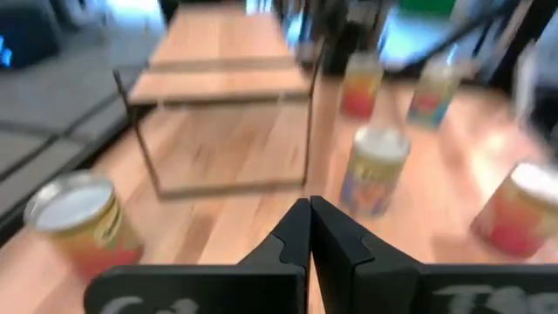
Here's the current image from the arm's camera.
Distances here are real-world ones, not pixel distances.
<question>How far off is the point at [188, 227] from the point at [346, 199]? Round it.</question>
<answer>Roughly 0.21 m in a straight line.</answer>
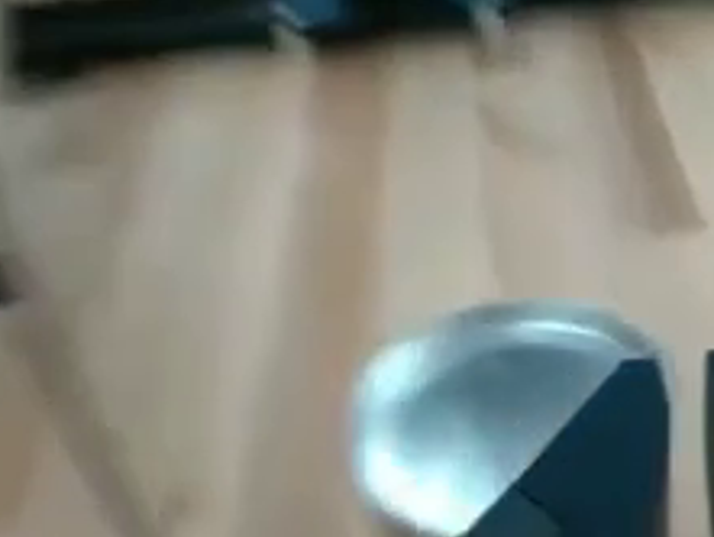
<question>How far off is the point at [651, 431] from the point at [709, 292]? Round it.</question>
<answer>Roughly 0.31 m in a straight line.</answer>
